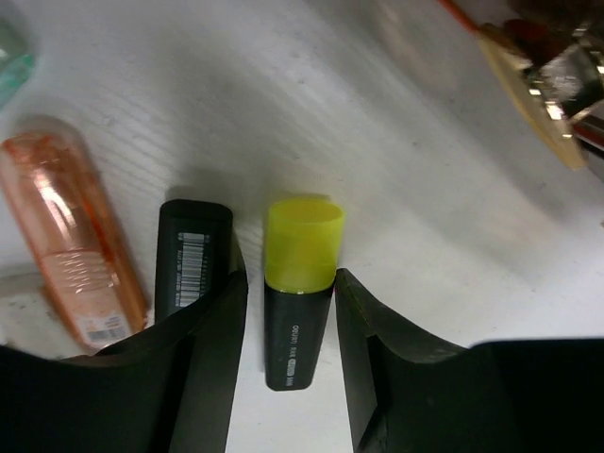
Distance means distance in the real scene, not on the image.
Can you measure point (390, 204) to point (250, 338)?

8.9 cm

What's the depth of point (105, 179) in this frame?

11.8 cm

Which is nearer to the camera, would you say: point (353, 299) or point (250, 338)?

point (353, 299)

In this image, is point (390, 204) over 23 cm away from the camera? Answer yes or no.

no

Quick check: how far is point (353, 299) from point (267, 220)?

4.6 cm

